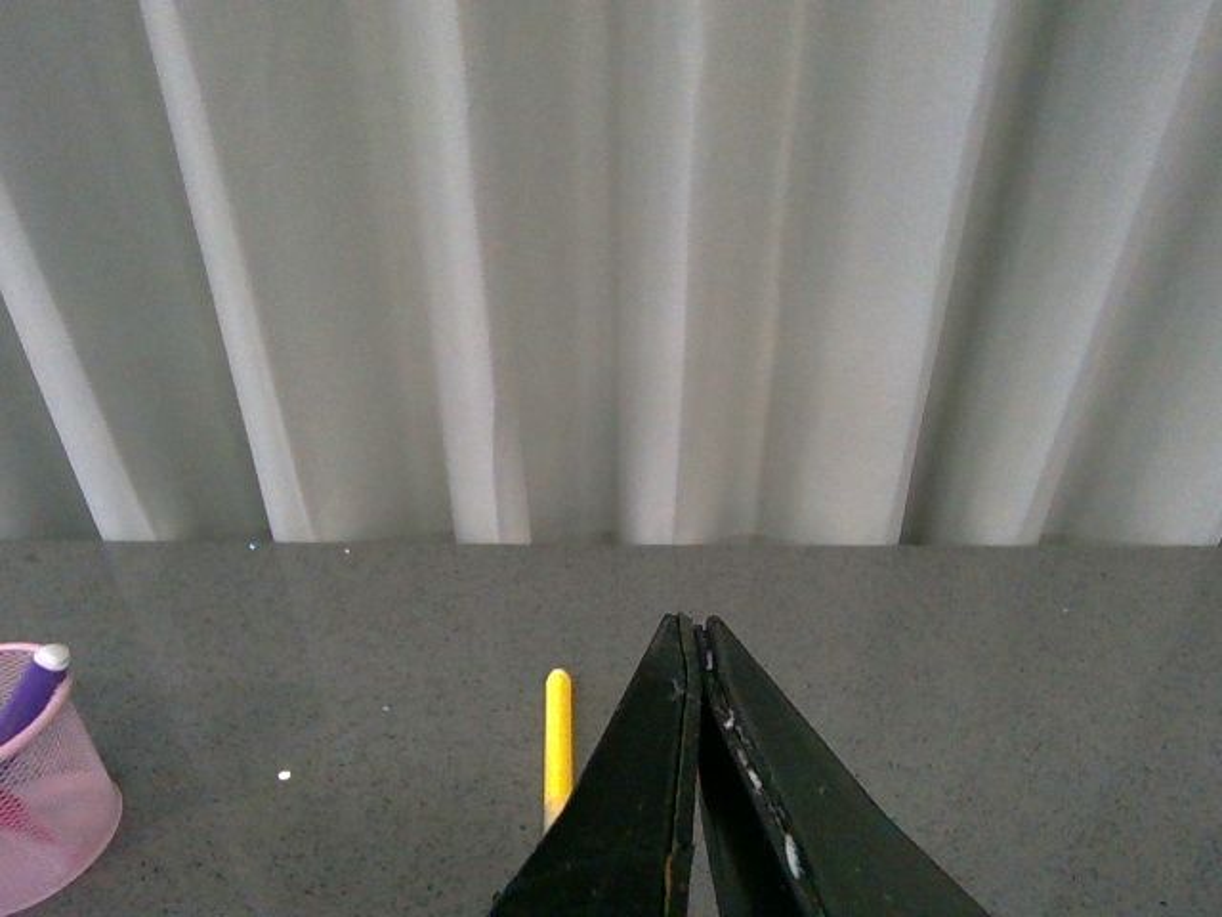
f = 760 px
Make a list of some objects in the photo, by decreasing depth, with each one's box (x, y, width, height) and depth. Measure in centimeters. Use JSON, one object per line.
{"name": "white curtain", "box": [0, 0, 1222, 544], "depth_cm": 52.2}
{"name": "pink mesh cup", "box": [0, 644, 122, 273], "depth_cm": 36.6}
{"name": "purple marker", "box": [0, 644, 71, 101], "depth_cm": 34.7}

